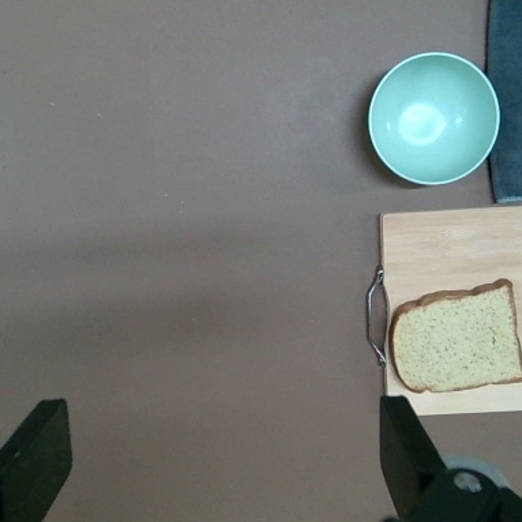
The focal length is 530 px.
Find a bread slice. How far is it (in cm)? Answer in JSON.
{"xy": [453, 340], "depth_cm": 58.1}
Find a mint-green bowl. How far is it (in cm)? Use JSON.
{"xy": [435, 109], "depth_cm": 57.1}
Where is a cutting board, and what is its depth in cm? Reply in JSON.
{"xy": [465, 248], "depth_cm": 58.7}
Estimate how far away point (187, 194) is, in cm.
59.7
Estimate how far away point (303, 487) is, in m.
0.628
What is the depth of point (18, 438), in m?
0.124
